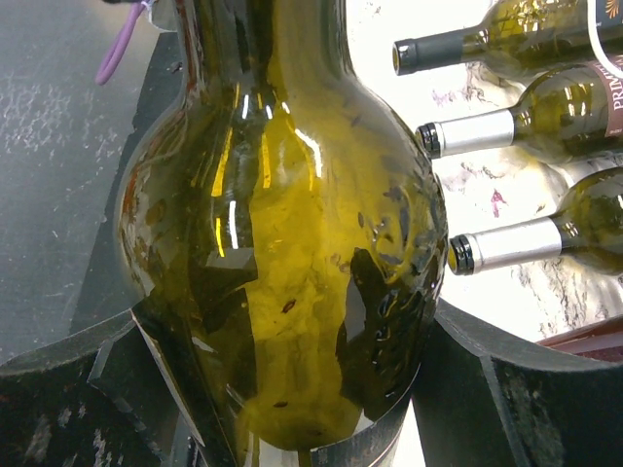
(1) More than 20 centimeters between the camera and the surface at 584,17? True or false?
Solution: True.
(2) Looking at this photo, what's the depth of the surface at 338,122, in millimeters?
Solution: 66 millimeters.
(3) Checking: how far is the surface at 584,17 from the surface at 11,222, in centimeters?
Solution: 54 centimeters.
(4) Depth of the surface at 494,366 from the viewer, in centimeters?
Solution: 7 centimeters.
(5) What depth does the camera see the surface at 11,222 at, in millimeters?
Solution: 371 millimeters.
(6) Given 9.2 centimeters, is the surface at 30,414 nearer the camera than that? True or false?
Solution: True.
